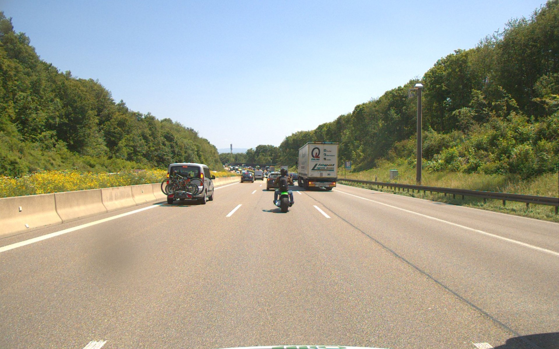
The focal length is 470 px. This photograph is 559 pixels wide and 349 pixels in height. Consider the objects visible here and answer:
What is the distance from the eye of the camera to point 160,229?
12.3 meters

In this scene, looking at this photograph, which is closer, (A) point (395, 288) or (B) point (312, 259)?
(A) point (395, 288)

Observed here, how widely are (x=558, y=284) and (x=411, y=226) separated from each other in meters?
6.91

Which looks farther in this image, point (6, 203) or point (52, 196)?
point (52, 196)

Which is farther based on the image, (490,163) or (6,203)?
(490,163)

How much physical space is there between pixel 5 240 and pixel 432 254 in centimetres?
892

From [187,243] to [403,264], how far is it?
452 centimetres

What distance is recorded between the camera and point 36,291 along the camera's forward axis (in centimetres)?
598

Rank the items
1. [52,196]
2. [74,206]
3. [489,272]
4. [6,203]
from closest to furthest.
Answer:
[489,272], [6,203], [52,196], [74,206]

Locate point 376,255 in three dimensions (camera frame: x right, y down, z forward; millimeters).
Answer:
(1714, 1478, 8683)

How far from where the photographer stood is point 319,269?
7.41 m

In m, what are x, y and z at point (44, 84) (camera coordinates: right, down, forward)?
(-37.83, -13.16, 74.10)

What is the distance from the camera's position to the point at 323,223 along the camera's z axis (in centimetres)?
1404

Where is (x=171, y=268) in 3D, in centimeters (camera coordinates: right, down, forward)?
(-179, 146, 746)

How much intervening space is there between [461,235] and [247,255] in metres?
6.06

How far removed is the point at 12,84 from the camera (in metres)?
60.2

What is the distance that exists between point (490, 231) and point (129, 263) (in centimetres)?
952

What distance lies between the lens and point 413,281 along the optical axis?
6.72 metres

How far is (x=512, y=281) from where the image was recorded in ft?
22.0

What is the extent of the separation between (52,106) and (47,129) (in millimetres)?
4273

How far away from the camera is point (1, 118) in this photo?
6546cm

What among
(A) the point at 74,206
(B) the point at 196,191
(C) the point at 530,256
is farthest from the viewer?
(B) the point at 196,191

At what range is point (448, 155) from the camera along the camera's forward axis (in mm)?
41615
